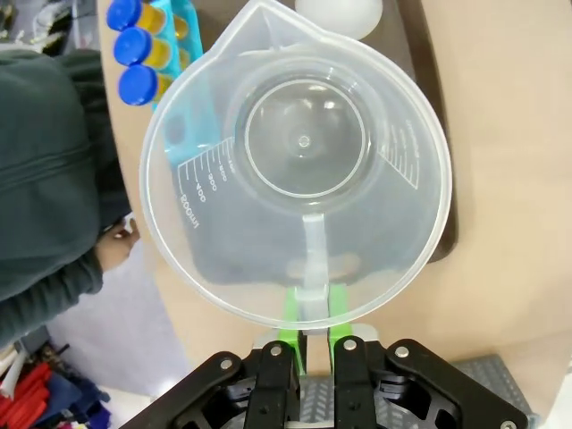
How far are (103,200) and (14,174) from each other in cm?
20.2

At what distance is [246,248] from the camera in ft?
0.478

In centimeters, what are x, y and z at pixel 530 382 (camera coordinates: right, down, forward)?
(37.4, 25.0, 35.2)

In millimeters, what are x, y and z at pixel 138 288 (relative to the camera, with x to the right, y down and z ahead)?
(-807, 371, 1601)

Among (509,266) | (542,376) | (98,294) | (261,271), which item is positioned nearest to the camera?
(261,271)

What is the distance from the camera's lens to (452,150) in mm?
298

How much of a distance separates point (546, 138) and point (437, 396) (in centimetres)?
33.9

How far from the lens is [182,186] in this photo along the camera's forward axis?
0.387 ft

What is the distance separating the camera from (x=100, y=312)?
1.740 meters

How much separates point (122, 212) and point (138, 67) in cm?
41.7

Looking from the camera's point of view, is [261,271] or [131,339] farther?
[131,339]

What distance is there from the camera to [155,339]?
1.690 meters

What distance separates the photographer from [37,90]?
1.009ft

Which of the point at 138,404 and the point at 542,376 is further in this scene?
the point at 138,404

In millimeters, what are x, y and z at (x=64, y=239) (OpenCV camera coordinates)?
(-317, 28, 386)

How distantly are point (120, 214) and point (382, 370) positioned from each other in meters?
0.591

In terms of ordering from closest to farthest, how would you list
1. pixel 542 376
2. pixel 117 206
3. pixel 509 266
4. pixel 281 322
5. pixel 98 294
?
pixel 281 322 → pixel 509 266 → pixel 542 376 → pixel 117 206 → pixel 98 294

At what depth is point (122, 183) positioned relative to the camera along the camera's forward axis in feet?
1.719

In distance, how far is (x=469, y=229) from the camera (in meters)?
0.316

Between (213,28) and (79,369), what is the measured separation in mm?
2768

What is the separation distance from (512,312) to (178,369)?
1857 mm

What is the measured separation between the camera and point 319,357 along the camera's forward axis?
399mm

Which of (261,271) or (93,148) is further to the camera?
(93,148)
